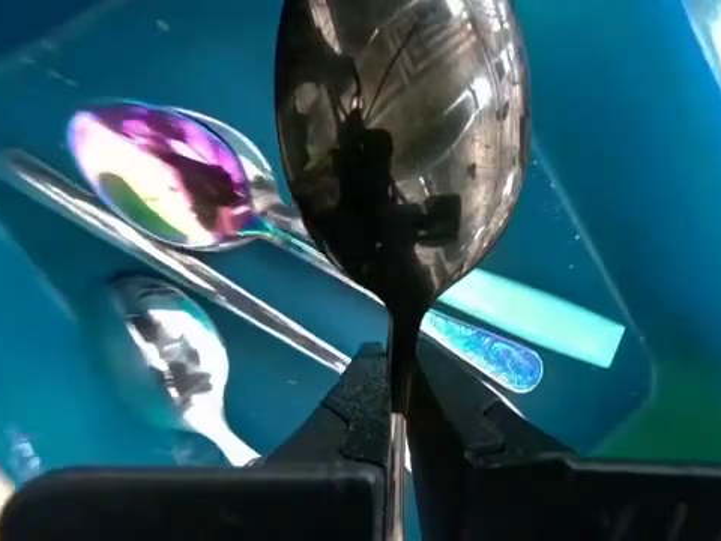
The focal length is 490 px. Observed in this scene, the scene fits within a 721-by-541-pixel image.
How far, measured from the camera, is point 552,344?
190 millimetres

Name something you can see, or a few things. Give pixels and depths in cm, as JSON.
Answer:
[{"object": "iridescent spoon", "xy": [167, 172], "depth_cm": 13.0}, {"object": "dark shiny spoon", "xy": [401, 136], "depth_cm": 8.4}, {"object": "silver spoon", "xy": [167, 361], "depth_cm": 14.8}, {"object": "bin", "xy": [610, 179], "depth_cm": 17.7}]

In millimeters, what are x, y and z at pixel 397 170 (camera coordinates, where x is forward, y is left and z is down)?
(86, -6, -17)

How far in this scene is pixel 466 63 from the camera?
81 mm

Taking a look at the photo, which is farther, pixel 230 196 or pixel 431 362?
pixel 230 196

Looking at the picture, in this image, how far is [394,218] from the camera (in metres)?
0.09

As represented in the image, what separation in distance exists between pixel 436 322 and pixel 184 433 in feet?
0.31

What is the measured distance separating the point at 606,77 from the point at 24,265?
0.19m

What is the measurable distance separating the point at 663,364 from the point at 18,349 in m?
0.24

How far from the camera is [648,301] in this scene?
7.88 inches

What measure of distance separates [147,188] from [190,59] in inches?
1.96

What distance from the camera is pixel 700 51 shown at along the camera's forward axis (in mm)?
130

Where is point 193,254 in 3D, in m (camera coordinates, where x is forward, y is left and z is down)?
(0.153, 0.054, -0.005)

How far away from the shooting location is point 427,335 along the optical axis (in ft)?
0.58

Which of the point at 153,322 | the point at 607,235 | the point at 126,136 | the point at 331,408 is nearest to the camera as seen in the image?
the point at 331,408

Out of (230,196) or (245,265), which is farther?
(245,265)

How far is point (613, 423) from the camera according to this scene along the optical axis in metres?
0.21

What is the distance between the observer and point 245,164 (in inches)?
5.61
